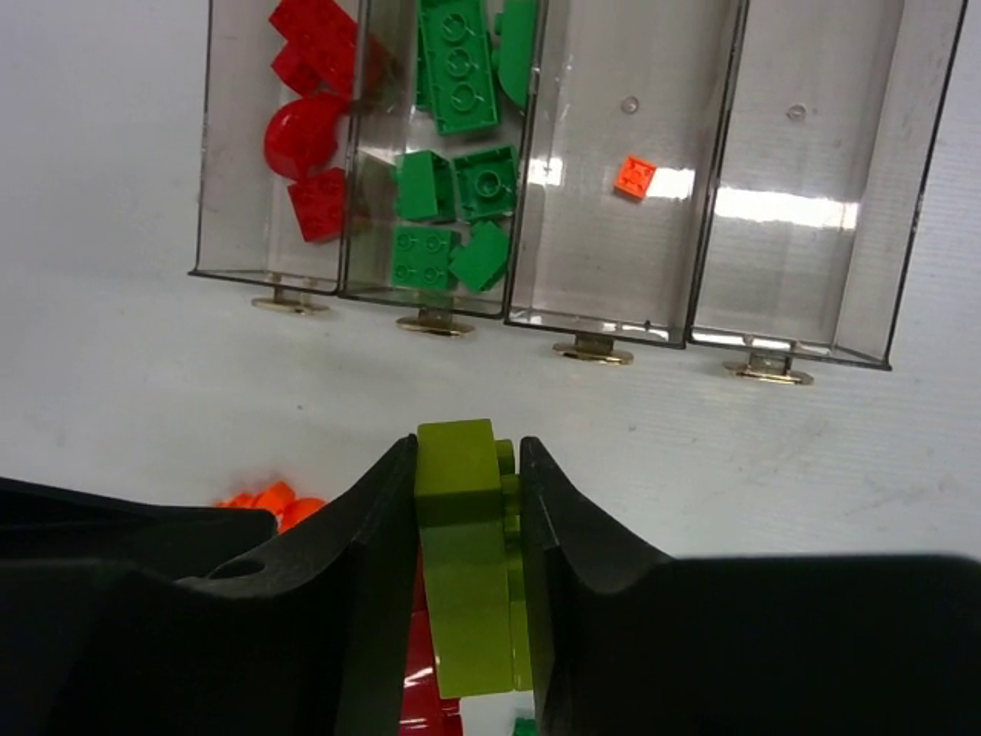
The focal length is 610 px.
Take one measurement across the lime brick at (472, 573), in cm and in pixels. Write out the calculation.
Actual span ≈ 7.0 cm
Edges: (462, 420), (481, 695)
Span in pixels = sqrt((481 - 462)^2 + (695 - 420)^2) = 276 px
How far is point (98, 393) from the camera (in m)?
0.396
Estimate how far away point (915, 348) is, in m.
0.294
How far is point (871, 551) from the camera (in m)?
0.312
